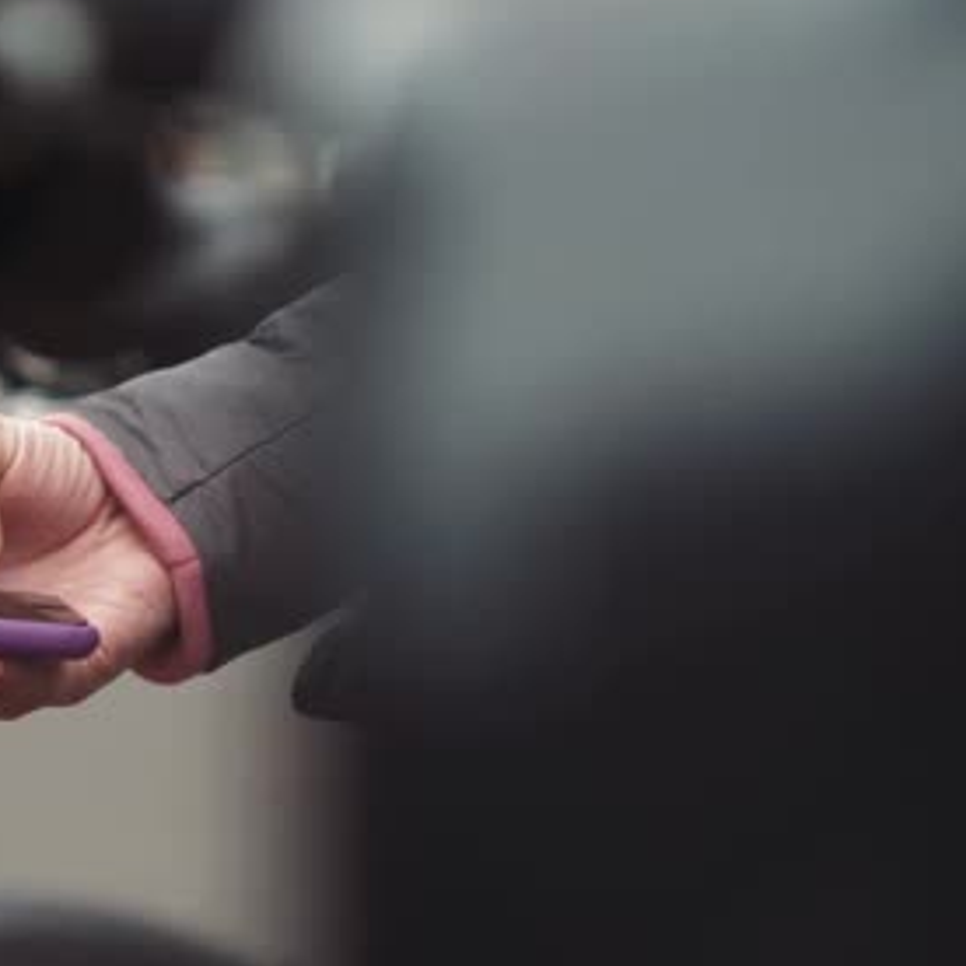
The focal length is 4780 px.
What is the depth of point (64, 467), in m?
1.364
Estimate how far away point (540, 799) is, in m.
1.296
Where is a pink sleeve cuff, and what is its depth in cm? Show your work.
Location: (162, 547)
Edges: (82, 418), (204, 666)
Span in the image = sqrt((204 - 82)^2 + (666 - 418)^2) = 276 px
True span: about 7.8 cm
Depth = focal length * true span / span in the image = 4780 * 7.8 / 276 = 135.1 cm
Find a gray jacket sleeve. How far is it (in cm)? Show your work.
Location: (243, 467)
Edges: (239, 344), (250, 649)
Span in the image = sqrt((250 - 239)^2 + (649 - 344)^2) = 305 px
True span: about 8.7 cm
Depth = focal length * true span / span in the image = 4780 * 8.7 / 305 = 136.3 cm
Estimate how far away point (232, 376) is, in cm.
139.1
